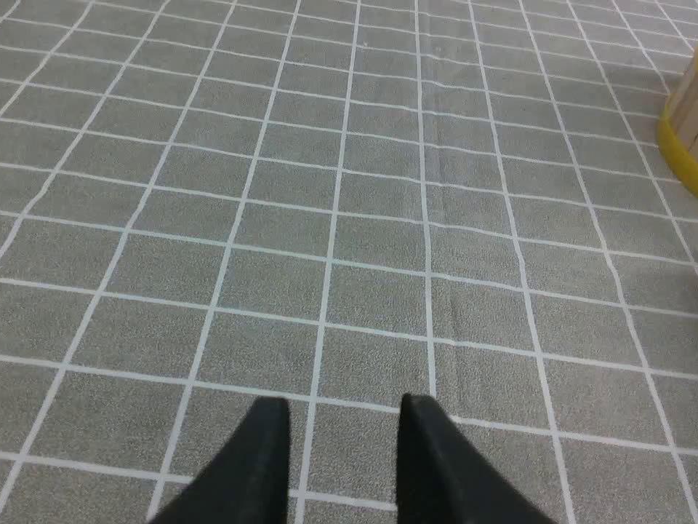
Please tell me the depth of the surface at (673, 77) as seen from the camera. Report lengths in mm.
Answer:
Approx. 530 mm.
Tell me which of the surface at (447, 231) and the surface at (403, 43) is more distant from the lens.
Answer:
The surface at (403, 43).
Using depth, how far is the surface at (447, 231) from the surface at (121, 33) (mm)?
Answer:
Approx. 271 mm.
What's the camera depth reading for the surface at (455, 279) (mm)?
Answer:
Approx. 316 mm.
